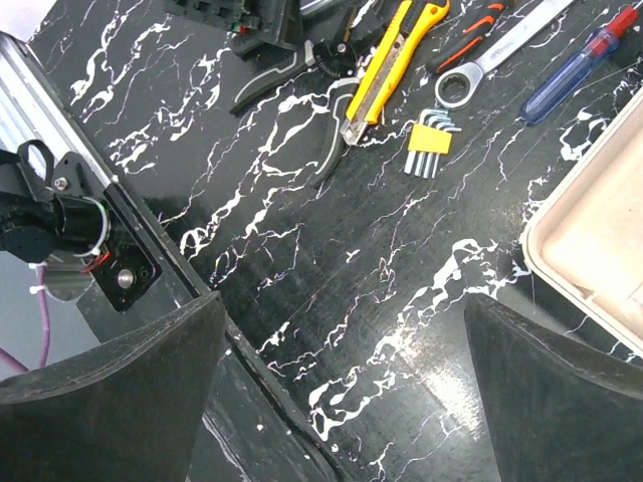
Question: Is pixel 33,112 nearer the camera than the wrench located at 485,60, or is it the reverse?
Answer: wrench located at 485,60

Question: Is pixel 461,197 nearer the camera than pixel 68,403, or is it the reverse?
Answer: pixel 68,403

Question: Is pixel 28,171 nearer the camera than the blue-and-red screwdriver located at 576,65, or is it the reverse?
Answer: blue-and-red screwdriver located at 576,65

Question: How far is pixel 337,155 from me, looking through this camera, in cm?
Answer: 39.6

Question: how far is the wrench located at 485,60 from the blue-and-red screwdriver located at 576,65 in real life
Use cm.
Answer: 6.8

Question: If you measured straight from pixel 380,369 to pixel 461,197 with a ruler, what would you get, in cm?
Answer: 16.0

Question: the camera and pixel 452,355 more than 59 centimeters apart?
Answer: no

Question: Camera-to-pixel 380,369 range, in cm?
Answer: 36.8

